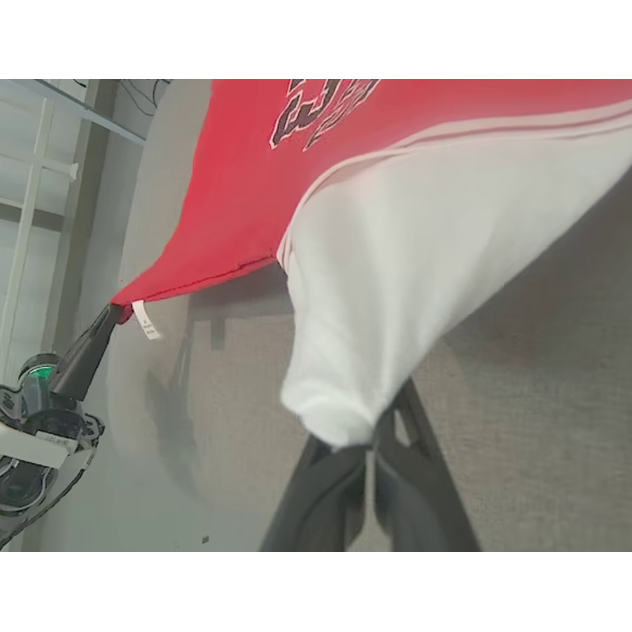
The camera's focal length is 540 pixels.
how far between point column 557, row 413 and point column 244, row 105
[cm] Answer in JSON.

{"value_cm": 37.0}

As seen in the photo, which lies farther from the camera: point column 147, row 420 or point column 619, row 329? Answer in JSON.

{"value": "point column 147, row 420"}

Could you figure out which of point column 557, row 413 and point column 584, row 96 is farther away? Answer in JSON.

{"value": "point column 557, row 413"}

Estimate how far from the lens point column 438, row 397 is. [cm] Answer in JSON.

{"value_cm": 23.6}

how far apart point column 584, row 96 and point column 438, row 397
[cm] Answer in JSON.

{"value_cm": 13.3}

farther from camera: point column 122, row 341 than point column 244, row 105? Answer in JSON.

{"value": true}

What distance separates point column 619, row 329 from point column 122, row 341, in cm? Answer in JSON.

{"value_cm": 51.6}

